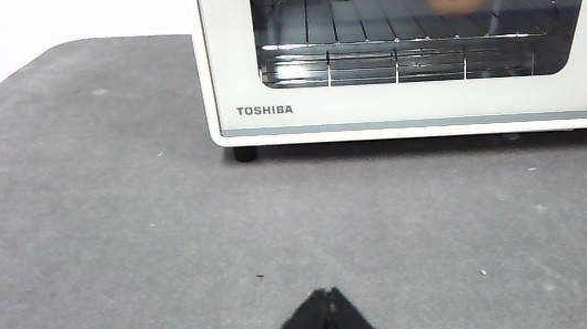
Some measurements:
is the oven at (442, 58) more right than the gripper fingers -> yes
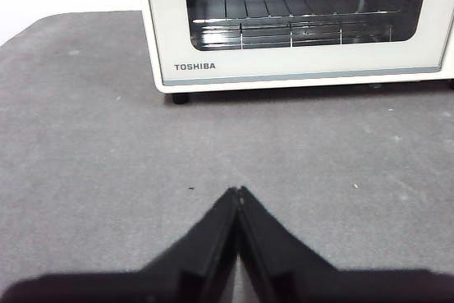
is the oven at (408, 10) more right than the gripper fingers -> yes
